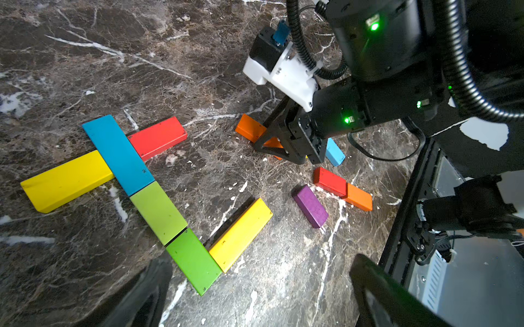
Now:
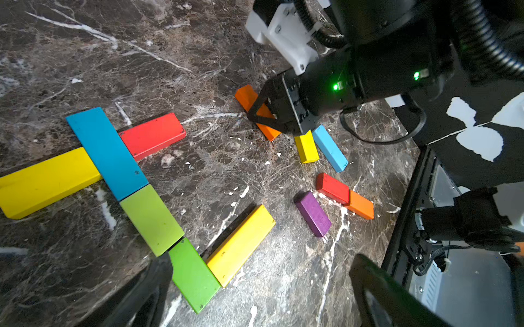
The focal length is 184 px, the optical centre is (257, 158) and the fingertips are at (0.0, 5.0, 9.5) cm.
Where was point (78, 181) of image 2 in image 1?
[94, 179]
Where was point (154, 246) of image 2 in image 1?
[161, 235]
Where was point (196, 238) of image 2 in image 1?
[199, 229]
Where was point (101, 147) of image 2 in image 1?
[113, 149]
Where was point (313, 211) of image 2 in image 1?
[310, 203]
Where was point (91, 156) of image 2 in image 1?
[105, 158]
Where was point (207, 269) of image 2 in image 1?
[209, 257]
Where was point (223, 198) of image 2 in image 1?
[223, 193]
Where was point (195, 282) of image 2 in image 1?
[199, 268]
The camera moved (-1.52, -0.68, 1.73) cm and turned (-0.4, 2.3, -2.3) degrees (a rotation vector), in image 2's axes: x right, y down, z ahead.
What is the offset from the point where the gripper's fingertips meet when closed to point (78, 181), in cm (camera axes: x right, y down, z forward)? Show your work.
Match in image 1: (94, 179)
Lens distortion: small
Without the rotation = (94, 179) rotated by (0.4, -2.3, 2.3) degrees = (80, 172)
Shift in y = 172 - 181 = -9 px, too small to triangulate
Estimated depth: about 16.1 cm
Right of the camera: about -15.7 cm
Down from the camera: about 1.8 cm
Offset = (right, down, depth) - fingertips = (-15.7, 1.8, 16.1) - (0.0, 5.0, 9.5) = (-15.7, -3.2, 6.6) cm
If I closed now, would that point be between the fingertips? no
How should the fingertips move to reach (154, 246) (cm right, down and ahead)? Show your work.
Match in image 1: (161, 235)
Lens distortion: small
Without the rotation = (161, 235) rotated by (0.4, -2.3, 2.3) degrees = (149, 231)
Shift in y = 231 - 246 = -15 px
Pixels from centre = 231 - 158 = 73 px
Depth = (focal length * move down - pixels from centre * move ahead) / shift = (184 * (-0.68) - 73 * 1.73) / (-15) = (-125.12 - 126.29) / (-15) = -251.41 / (-15) = 16.8 cm
Right of the camera: about -9.4 cm
Down from the camera: about 7.5 cm
Offset = (right, down, depth) - fingertips = (-9.4, 7.5, 16.8) - (0.0, 5.0, 9.5) = (-9.4, 2.5, 7.3) cm
If I closed now, would that point be between the fingertips? no
